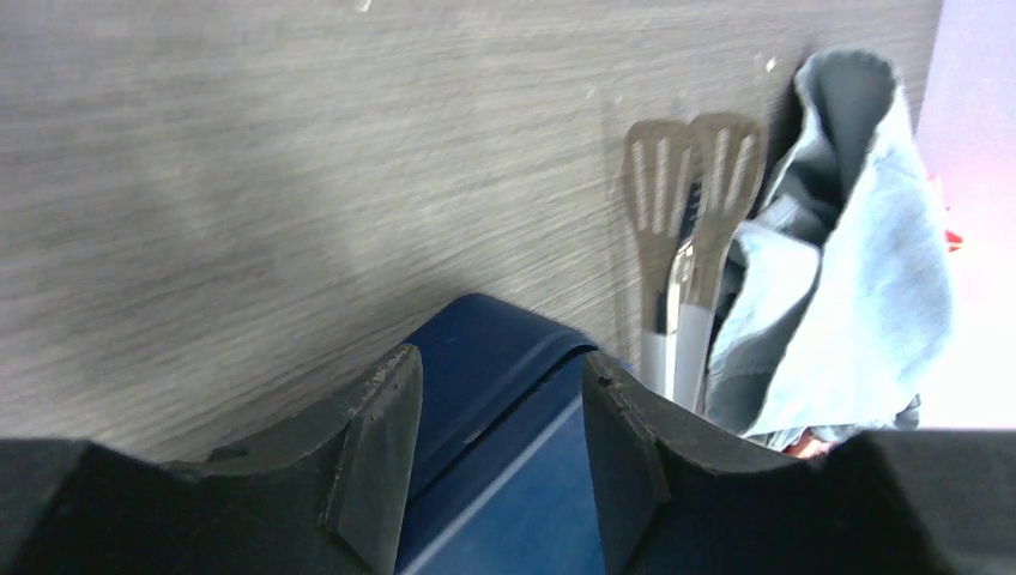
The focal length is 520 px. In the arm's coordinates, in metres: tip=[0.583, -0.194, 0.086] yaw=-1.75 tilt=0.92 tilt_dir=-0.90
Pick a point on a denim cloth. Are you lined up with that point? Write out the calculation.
Denim cloth: pixel (834, 334)
Spot straight below the gripper: (394, 310)
Gap right in the image: about 0.315 m
Gap up in the image: about -0.063 m
Image right, in the arm's axes = (cos(yaw), sin(yaw)) = (cos(-1.75), sin(-1.75)) = (-0.178, -0.984)
Image up, in the arm's axes = (-sin(yaw), cos(yaw)) = (0.984, -0.178)
Move = gap right * image right + gap up * image up = 0.315 * (-0.178, -0.984) + (-0.063) * (0.984, -0.178) = (-0.118, -0.299) m
New position = tip + move = (0.583, -0.194) + (-0.118, -0.299) = (0.465, -0.493) m
Distance to move = sqrt((-0.118)^2 + (-0.299)^2) = 0.321 m
Lined up (within 0.02 m)? 0.321 >= 0.02, so no
